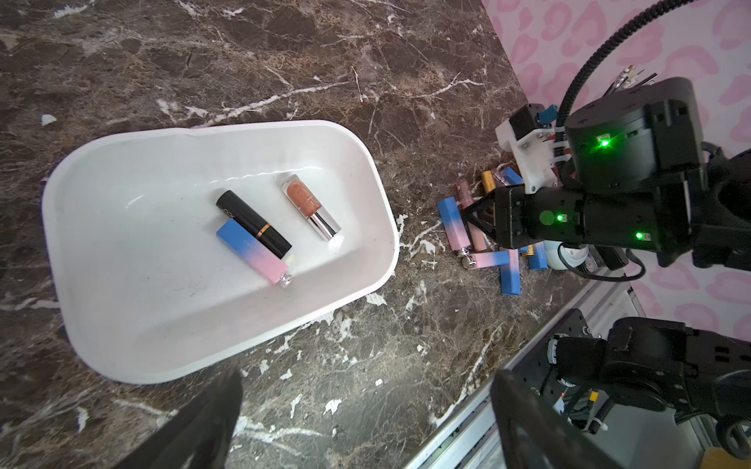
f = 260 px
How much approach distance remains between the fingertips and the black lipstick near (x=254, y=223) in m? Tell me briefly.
0.169 m along the approach axis.
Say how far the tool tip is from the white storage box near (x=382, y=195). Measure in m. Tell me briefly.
Approximately 0.195 m.
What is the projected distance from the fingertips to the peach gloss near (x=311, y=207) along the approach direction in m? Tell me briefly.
Something like 0.201 m.
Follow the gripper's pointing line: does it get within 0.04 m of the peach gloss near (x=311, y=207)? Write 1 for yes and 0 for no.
0
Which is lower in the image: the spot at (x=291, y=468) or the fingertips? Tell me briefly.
The spot at (x=291, y=468) is lower in the image.
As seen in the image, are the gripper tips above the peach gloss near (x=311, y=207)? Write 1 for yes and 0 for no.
0.
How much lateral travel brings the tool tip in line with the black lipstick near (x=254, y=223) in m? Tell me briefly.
Maybe 0.109 m to the left.
